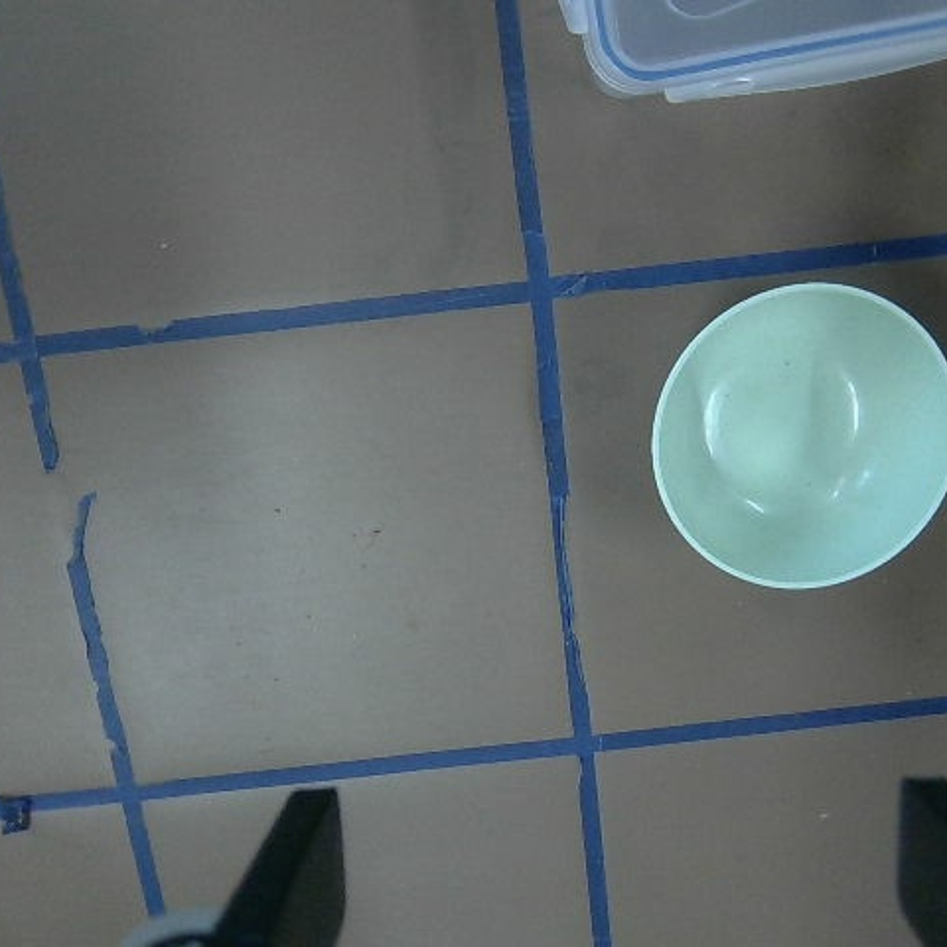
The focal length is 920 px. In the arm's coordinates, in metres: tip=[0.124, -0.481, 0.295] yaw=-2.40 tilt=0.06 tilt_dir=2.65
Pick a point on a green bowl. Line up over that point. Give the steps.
Green bowl: pixel (807, 423)
Spot straight below the gripper: (560, 490)
Error right in the picture: about 0.121 m
Error up in the picture: about 0.031 m
Picture right, in the arm's axes = (cos(yaw), sin(yaw)) = (cos(-2.40), sin(-2.40)) = (-0.737, -0.675)
Picture up, in the arm's axes = (-sin(yaw), cos(yaw)) = (0.675, -0.737)
Move = error right * picture right + error up * picture up = 0.121 * (-0.737, -0.675) + 0.031 * (0.675, -0.737) = (-0.068, -0.105) m
Goal = tip + move = (0.124, -0.481) + (-0.068, -0.105) = (0.056, -0.586) m
Length of the move = sqrt((-0.068)^2 + (-0.105)^2) = 0.125 m
Lined up before moving (within 0.02 m)? 0.125 >= 0.02, so no
